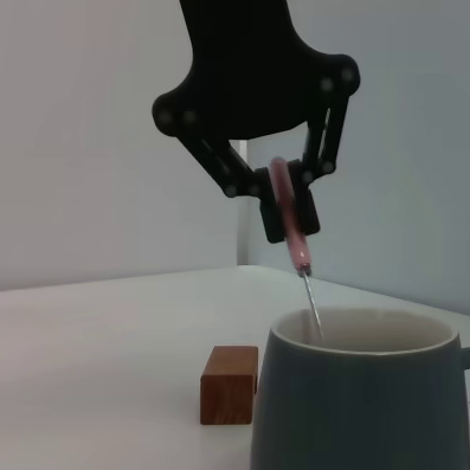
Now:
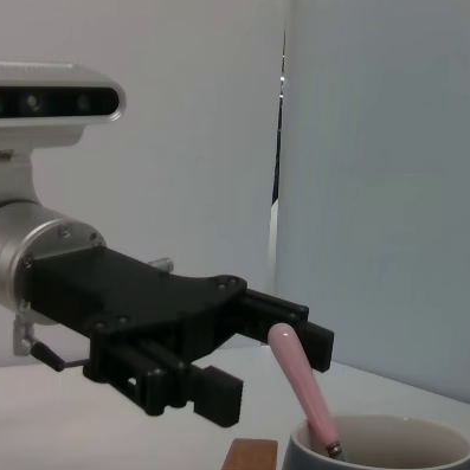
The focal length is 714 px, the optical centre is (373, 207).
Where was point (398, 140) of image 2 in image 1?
[367, 48]
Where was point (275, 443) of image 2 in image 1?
[255, 348]
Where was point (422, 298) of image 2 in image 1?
[396, 209]
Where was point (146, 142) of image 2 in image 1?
[103, 58]
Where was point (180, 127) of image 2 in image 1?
[138, 41]
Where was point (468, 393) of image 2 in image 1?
[444, 299]
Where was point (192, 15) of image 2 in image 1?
out of view
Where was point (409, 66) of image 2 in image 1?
out of view
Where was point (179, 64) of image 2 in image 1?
out of view
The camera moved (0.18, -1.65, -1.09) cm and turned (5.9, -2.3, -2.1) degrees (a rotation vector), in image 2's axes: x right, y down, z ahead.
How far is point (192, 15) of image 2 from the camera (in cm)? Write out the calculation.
In image 1: out of view, so can't triangulate
Depth by eye ≈ 90.5 cm
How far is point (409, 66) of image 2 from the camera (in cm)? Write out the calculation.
In image 1: out of view, so can't triangulate
Depth by eye ≈ 84.6 cm
